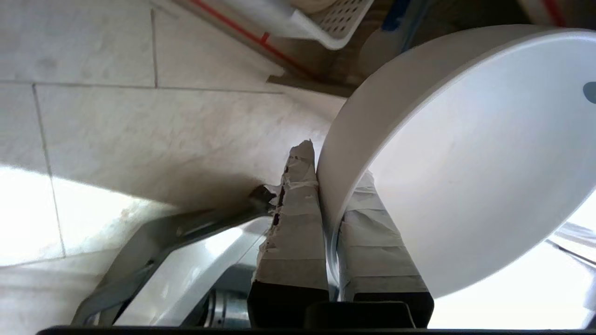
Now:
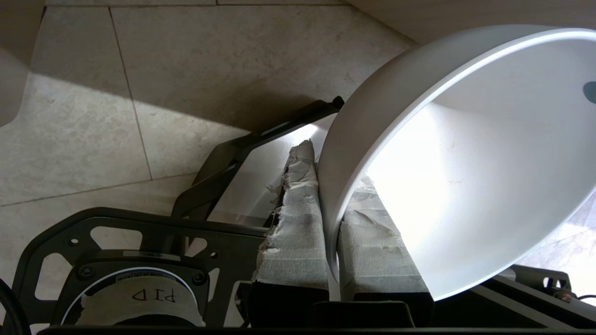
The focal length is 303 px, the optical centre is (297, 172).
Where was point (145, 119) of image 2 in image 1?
[64, 195]
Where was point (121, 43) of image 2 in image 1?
[43, 119]
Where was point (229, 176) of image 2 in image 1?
[146, 276]
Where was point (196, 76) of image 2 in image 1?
[128, 153]
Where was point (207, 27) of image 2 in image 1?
[144, 108]
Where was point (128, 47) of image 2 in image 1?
[51, 123]
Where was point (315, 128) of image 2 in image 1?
[240, 231]
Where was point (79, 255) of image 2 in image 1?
out of view
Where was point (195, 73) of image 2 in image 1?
[127, 151]
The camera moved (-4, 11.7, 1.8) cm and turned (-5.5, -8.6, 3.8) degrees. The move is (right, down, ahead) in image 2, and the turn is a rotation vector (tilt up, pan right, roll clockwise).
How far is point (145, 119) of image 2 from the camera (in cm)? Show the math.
Same point in image 1: (64, 195)
Lens distortion: small
With the camera's turn undone = (64, 195) rotated by (5.5, 8.6, -3.8) degrees = (131, 178)
Shift in y = 178 − 119 = 59 px
Pixels from centre = 178 − 172 = 6 px
Depth = (focal length × move down − pixels from centre × move ahead) ÷ shift = (303 × 11.7 − 6 × 1.8) ÷ 59 = (3545.1 − 10.8) ÷ 59 = 3534.3 ÷ 59 = 59.9 cm
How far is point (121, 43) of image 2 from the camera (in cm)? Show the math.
Same point in image 1: (43, 119)
Lens distortion: small
With the camera's turn undone = (43, 119) rotated by (5.5, 8.6, -3.8) degrees = (105, 110)
Shift in y = 110 − 43 = 67 px
Pixels from centre = 110 − 172 = -62 px
Depth = (focal length × move down − pixels from centre × move ahead) ÷ shift = (303 × 11.7 − (-62) × 1.8) ÷ 67 = (3545.1 − (-111.6)) ÷ 67 = 3656.7 ÷ 67 = 54.6 cm
